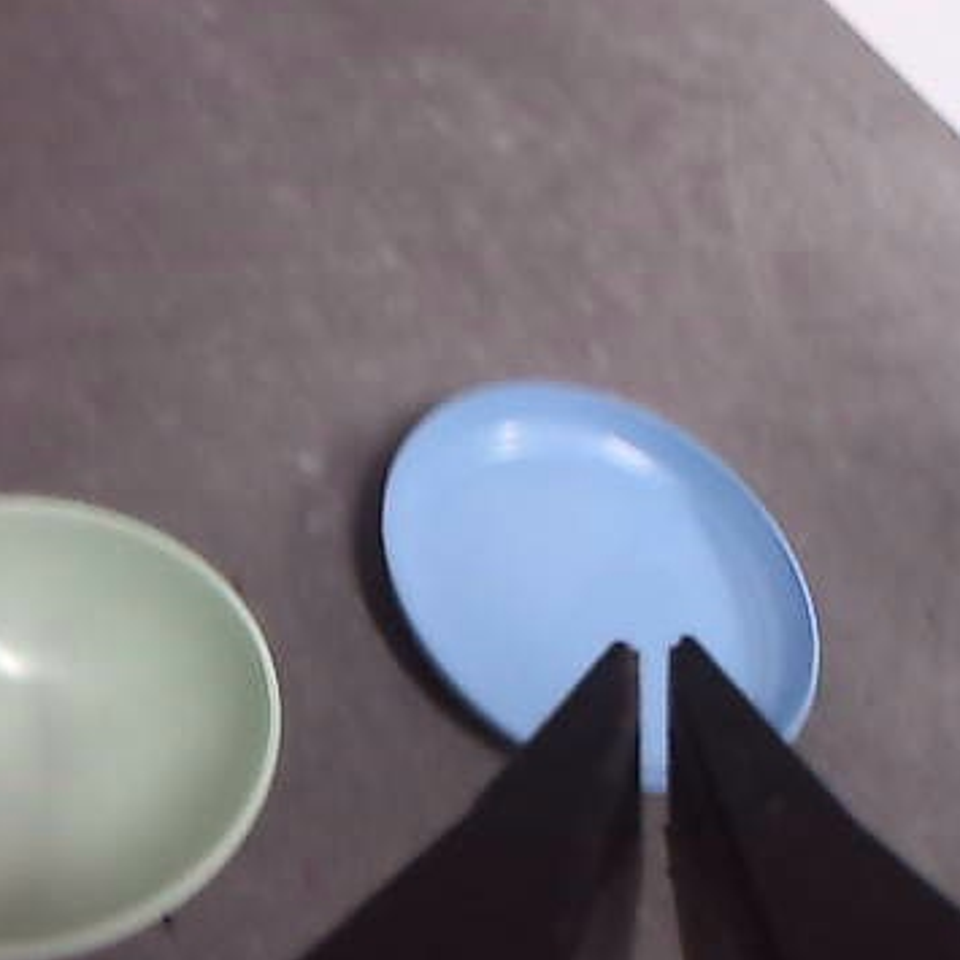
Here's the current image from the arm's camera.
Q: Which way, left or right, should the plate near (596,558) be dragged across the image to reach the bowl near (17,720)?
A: left
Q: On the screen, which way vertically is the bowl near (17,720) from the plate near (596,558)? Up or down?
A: down
